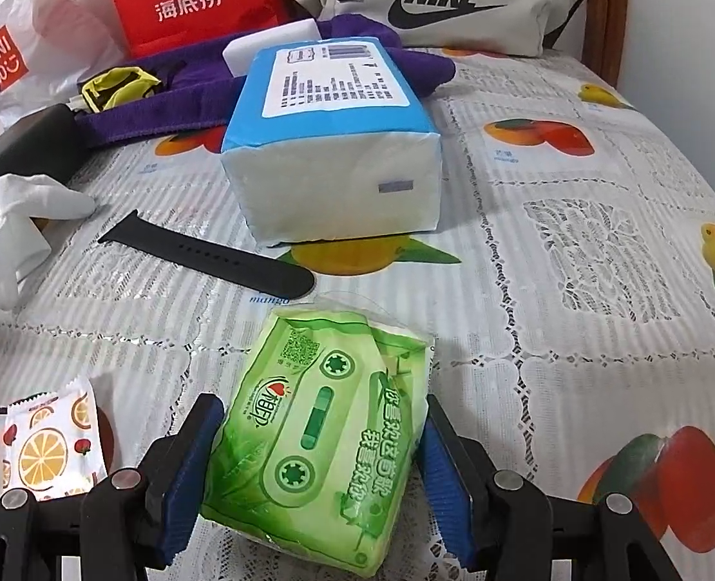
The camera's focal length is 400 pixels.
### is the fruit-print tablecloth at <600, 263> further away than 0.4 meters from cam
(Y/N)
N

### Depth estimate for the green tissue pack at <319, 437>, please. Report lengths in m. Answer in a sentence.
Looking through the camera, the green tissue pack at <319, 437> is about 0.095 meters away.

### Which is farther from the spot the photo was taken from, the spot at <4, 301> or the spot at <546, 135>? Answer in a sentence.
Of the spot at <4, 301> and the spot at <546, 135>, the camera is farther from the spot at <546, 135>.

### I'd like the distance from the camera to the spot at <444, 579>. Report lengths in m. Answer in a sentence.
From the viewpoint of this photo, the spot at <444, 579> is 0.089 meters away.

### The spot at <546, 135> to the green tissue pack at <319, 437>, how far (m)? Answer in a sentence.
The real-world distance between the spot at <546, 135> and the green tissue pack at <319, 437> is approximately 0.261 meters.

